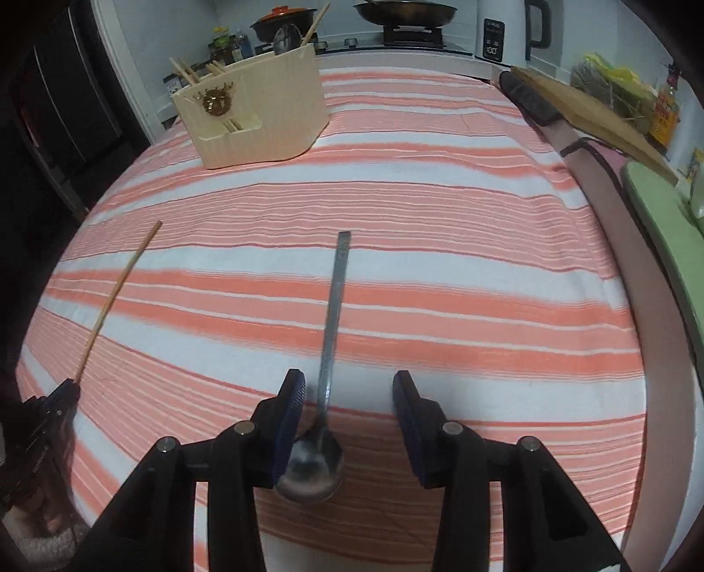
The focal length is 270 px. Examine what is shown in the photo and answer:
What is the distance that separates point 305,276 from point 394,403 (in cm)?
10.2

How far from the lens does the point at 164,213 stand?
0.270 meters

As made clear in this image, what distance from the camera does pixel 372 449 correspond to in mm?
124

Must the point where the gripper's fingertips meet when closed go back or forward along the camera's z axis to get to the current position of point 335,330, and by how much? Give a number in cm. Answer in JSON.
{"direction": "forward", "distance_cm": 3.2}

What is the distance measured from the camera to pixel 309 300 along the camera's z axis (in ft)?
0.572

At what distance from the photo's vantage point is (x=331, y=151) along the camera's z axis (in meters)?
0.267

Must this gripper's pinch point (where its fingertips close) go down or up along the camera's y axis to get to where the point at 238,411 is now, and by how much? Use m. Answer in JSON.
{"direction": "down", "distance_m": 0.027}

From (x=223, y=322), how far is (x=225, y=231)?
0.099 metres

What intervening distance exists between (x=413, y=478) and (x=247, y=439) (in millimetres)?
89

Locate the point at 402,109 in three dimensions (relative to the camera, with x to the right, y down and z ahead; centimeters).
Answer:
(8.0, -28.4, 31.4)

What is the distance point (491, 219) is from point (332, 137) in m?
0.214

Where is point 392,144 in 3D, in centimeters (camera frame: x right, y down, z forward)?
(4.9, -17.6, 25.9)

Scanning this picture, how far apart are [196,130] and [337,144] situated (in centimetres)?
18.1

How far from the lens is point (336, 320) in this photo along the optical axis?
6.47 inches

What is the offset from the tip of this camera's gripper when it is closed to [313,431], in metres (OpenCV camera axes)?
(-0.019, 0.030, 0.001)

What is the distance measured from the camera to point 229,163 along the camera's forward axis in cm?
28.6

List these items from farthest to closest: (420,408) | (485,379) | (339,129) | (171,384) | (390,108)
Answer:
(390,108), (339,129), (171,384), (485,379), (420,408)

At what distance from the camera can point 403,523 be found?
0.101 metres

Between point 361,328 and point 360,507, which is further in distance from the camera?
point 361,328

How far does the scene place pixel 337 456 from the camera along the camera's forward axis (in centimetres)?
11.6

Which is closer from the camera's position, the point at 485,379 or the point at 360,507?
the point at 360,507

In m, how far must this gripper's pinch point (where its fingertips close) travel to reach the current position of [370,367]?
0.021

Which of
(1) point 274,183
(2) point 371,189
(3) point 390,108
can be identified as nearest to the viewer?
(2) point 371,189

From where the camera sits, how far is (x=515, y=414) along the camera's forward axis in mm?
118

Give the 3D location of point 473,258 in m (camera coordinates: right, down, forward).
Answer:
(0.087, -0.031, 0.171)

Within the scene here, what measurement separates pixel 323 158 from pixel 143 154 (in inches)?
23.19

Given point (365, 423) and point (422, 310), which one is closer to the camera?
point (365, 423)
